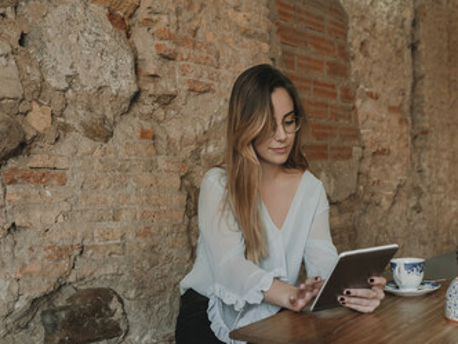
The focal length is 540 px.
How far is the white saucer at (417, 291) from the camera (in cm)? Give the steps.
Edges: (384, 289), (440, 287)
Real size ≈ 18.2 cm
Size in the image = √((440 − 384)² + (289 − 287)²) = 56 px
Depth = focal length × real size / size in the image = 540 × 18.2 / 56 = 175.5 cm
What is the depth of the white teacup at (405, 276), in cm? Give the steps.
Edges: (391, 271), (424, 271)
Real size ≈ 10.7 cm
Size in the image = 424 − 391 = 33 px
Depth = focal length × real size / size in the image = 540 × 10.7 / 33 = 175.1 cm
